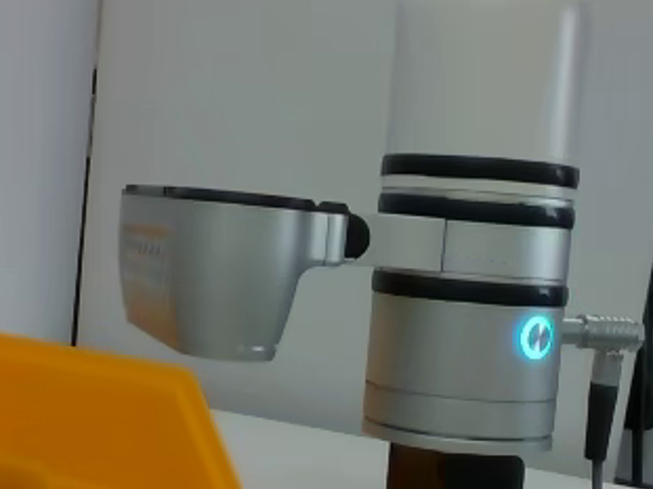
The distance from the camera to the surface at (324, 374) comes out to 898 mm.
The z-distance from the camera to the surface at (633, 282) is 835 mm.
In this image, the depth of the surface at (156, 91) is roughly 891 mm.
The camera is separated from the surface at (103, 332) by 931 mm.
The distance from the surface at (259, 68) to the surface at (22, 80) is 162 mm.
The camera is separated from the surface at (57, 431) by 562 mm.
